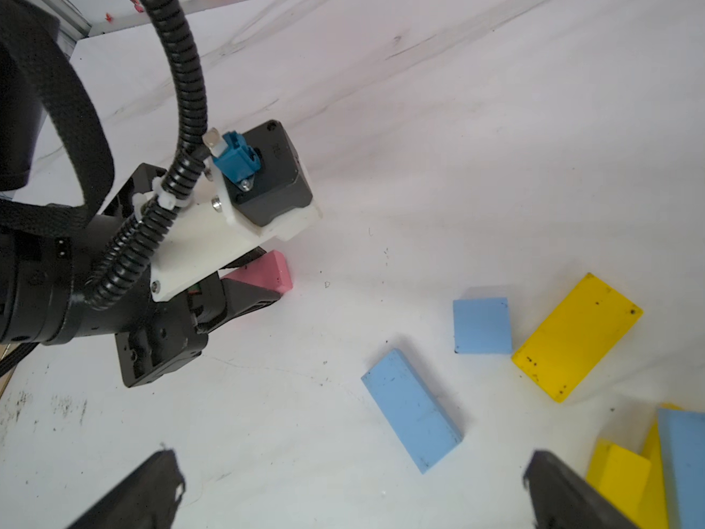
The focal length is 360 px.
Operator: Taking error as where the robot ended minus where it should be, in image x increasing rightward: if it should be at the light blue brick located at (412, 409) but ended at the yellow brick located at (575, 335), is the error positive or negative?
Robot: positive
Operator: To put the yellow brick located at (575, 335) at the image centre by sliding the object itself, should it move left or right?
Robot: left
